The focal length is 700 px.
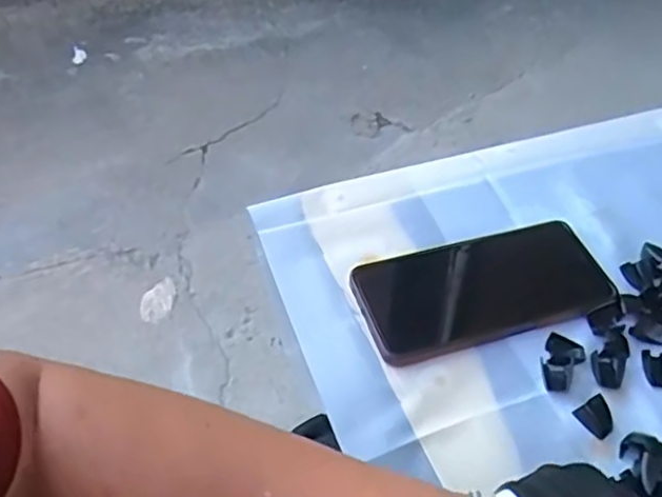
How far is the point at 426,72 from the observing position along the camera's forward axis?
138.4 cm

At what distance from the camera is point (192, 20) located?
4.653ft

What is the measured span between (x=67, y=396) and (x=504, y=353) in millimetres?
251

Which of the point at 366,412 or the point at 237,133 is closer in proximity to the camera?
the point at 366,412

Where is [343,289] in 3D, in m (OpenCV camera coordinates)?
(0.008, 0.027, 0.459)

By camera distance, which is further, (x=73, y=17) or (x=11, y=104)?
(x=73, y=17)

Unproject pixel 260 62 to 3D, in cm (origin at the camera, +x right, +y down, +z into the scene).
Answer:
(-13.7, -36.4, 138.4)

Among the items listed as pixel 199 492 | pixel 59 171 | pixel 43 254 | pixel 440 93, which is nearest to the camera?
pixel 199 492

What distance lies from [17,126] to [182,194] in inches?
12.82

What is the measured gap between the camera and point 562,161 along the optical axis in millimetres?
546

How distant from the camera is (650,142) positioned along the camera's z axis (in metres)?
0.57

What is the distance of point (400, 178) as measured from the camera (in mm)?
533

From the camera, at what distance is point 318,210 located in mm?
508

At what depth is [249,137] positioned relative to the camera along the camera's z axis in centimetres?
127.5

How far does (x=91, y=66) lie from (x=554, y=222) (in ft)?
3.55

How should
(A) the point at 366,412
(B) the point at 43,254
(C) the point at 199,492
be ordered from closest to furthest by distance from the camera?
1. (C) the point at 199,492
2. (A) the point at 366,412
3. (B) the point at 43,254

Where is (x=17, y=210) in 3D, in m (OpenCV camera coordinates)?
(-0.493, -0.060, 1.134)

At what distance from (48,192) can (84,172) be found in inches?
2.51

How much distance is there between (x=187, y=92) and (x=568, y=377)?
1053mm

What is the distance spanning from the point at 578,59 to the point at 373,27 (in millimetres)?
454

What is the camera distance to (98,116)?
4.164 ft

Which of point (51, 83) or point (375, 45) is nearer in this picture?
point (51, 83)

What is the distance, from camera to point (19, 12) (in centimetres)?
139.4
